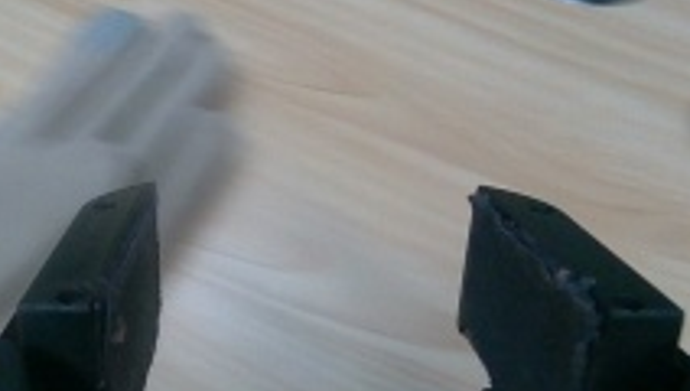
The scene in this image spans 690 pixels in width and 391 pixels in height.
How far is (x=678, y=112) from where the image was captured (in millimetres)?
247

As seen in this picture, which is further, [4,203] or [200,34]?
[200,34]

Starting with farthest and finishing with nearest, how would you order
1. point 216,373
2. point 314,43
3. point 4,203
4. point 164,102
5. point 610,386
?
point 314,43
point 164,102
point 4,203
point 216,373
point 610,386

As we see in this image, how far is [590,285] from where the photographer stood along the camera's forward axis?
0.254 feet

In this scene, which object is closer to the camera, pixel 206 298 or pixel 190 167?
pixel 206 298

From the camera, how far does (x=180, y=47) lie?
9.72 inches

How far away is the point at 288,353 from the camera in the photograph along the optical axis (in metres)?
0.188

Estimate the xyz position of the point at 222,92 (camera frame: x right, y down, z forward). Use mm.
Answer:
(-42, -35, 237)

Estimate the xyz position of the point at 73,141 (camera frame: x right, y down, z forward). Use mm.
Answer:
(-88, -17, 219)

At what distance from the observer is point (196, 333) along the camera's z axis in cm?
18.8

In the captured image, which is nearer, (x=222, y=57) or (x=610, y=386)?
(x=610, y=386)

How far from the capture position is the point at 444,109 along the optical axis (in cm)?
24.0

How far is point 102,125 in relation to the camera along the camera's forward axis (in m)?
0.223

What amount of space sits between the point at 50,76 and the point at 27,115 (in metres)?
0.018

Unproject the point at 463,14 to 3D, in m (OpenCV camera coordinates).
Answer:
(0.042, -0.065, 0.266)

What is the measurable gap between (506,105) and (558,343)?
6.81 inches

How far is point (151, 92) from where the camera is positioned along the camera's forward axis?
23.3cm

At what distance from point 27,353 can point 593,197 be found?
19.0cm

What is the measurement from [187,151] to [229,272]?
4.5cm

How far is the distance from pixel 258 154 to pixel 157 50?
58 millimetres

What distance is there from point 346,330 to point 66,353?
0.130m

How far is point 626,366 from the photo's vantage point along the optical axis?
0.074 meters

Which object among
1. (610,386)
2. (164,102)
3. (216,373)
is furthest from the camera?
(164,102)
